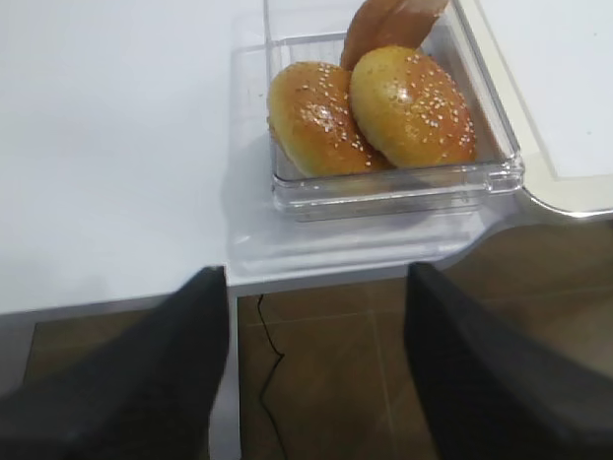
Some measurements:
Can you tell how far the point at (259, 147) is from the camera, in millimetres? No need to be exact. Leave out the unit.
333
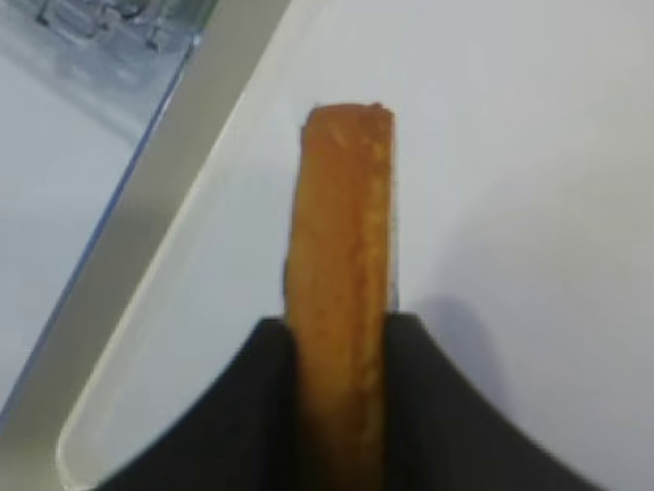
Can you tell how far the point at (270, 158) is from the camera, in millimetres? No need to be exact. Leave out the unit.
267
